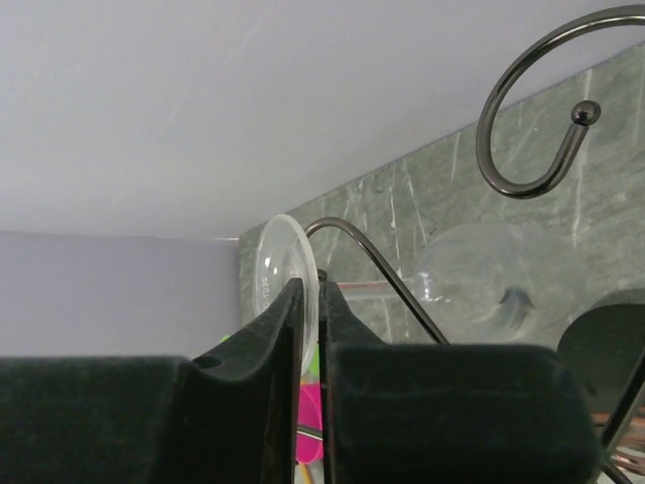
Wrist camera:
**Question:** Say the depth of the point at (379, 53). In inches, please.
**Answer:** It's 14 in away.

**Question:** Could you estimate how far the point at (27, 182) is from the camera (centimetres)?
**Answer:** Roughly 53 cm from the viewpoint.

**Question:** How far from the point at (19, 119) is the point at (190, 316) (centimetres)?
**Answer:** The distance is about 59 cm.

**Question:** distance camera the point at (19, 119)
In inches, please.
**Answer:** Depth: 15 in.

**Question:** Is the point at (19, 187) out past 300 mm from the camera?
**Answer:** Yes

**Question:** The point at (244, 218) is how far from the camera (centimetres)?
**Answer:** Around 82 cm.

